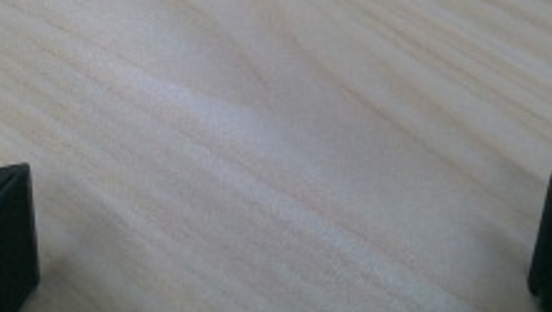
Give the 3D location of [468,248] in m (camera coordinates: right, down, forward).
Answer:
(0.036, 0.017, 0.105)

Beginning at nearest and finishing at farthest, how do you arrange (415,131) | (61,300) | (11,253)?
(11,253) → (61,300) → (415,131)

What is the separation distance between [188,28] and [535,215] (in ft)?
0.271

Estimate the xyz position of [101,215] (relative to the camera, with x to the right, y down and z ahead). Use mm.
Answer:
(-34, 12, 102)

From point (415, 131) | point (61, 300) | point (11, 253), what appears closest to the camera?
point (11, 253)

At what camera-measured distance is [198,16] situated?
126mm

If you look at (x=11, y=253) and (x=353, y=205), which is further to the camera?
(x=353, y=205)

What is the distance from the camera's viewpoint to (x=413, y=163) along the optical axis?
0.368ft

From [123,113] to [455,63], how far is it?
7.4 centimetres

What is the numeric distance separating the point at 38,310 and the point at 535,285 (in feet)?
0.289

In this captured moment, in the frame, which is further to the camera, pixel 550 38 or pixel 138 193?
pixel 550 38

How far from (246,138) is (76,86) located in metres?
0.039

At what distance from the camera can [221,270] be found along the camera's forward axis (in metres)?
0.099

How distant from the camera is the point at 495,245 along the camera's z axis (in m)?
0.105

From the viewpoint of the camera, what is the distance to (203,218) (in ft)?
0.341

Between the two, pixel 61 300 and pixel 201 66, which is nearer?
pixel 61 300

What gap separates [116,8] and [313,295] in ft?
0.261

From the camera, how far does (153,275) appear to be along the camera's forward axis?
0.322ft

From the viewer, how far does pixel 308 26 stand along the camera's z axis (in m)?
0.127

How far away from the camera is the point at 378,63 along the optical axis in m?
0.123

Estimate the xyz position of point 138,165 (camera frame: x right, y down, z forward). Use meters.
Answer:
(-0.028, 0.002, 0.108)

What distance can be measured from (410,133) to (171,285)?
0.188 feet

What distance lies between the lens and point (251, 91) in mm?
118
